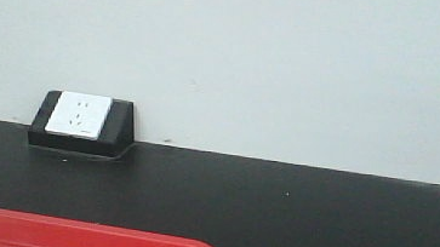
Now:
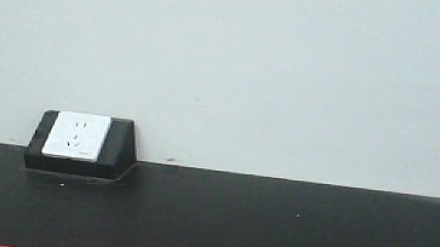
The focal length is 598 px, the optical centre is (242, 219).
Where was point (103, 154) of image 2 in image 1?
[104, 133]
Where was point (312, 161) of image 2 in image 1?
[301, 145]
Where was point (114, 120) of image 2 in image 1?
[115, 101]
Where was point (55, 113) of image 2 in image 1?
[57, 93]
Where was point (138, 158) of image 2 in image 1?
[136, 138]
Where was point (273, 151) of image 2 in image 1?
[265, 135]
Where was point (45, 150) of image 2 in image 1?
[48, 128]
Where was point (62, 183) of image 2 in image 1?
[65, 159]
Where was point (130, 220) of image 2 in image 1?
[130, 194]
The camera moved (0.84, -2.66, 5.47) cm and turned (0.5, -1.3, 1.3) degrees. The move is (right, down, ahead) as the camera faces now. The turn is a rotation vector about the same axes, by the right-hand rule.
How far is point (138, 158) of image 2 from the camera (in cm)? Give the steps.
Match in image 1: (136, 138)
Lens distortion: small
Corrected for the turn = (136, 138) rotated by (-0.5, 1.3, -1.3) degrees = (148, 146)
Disparity in y = 146 - 158 = -12 px
Pixels from centre = 146 - 219 = -73 px
Depth = (focal length * move down - pixels from centre * move ahead) / disparity = (598 * (-2.66) - (-73) * 5.47) / (-12) = (-1590.68 - (-399.31)) / (-12) = -1191.37 / (-12) = 99.3 cm
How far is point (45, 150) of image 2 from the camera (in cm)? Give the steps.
Match in image 1: (48, 128)
Lens distortion: small
Corrected for the turn = (48, 128) rotated by (-0.5, 1.3, -1.3) degrees = (61, 138)
Disparity in x = 61 - 45 = 16 px
Pixels from centre = 61 - 242 = -181 px
Depth = (focal length * move right - pixels from centre * move ahead) / disparity = (598 * 0.84 - (-181) * 5.47) / 16 = (502.32 - (-990.07)) / 16 = 1492.39 / 16 = 93.3 cm
